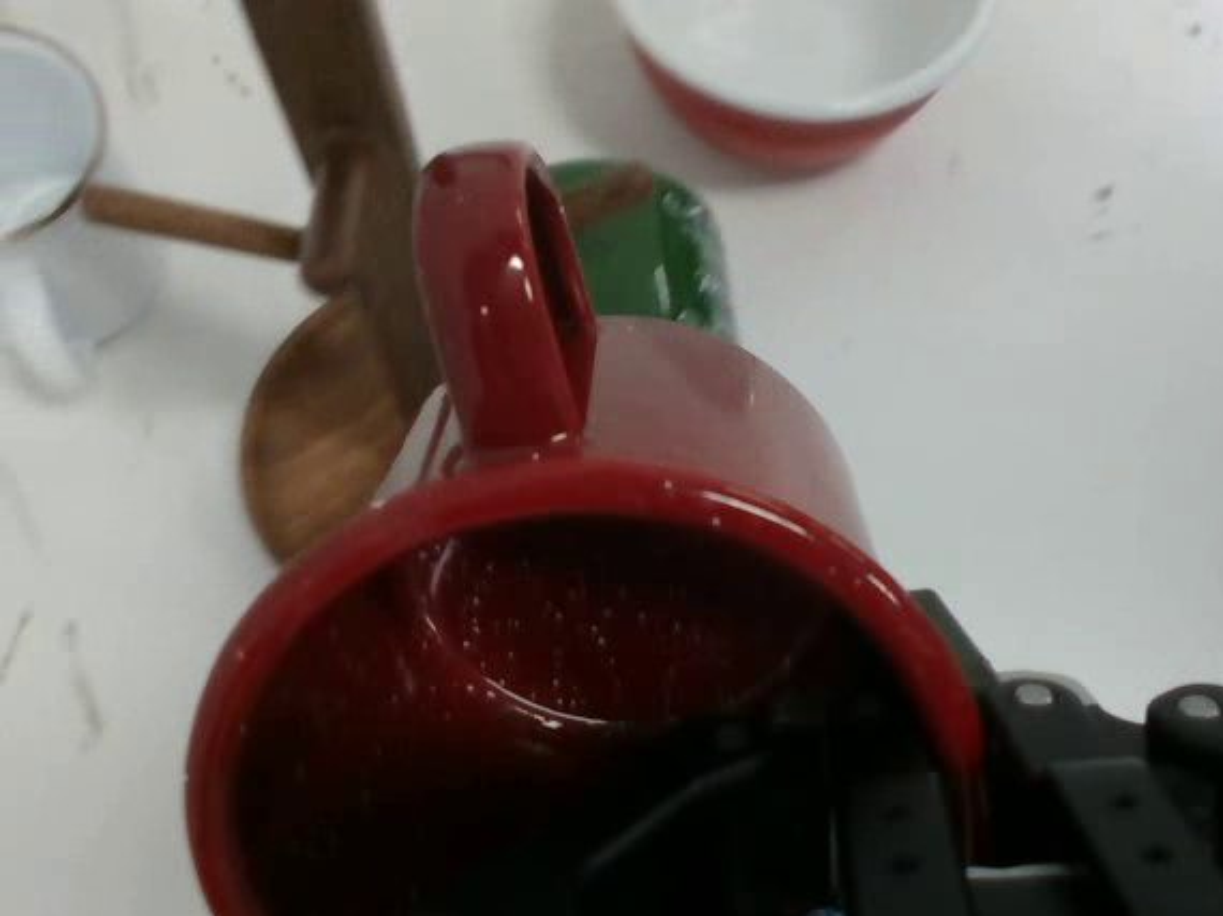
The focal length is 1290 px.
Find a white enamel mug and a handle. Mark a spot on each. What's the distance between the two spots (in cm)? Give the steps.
White enamel mug: at (78, 279), depth ≈ 42.5 cm
Handle: at (503, 288), depth ≈ 13.2 cm
Gap across the image ≈ 18.7 cm
Depth gap = 42.5 - 13.2 = 29.3 cm
Straight-line distance = sqrt(gap across the image^2 + depth gap^2) = sqrt(18.7^2 + 29.3^2) = 34.8 cm
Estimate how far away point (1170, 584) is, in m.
0.47
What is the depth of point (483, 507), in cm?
12.7
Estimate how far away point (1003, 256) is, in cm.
51.4
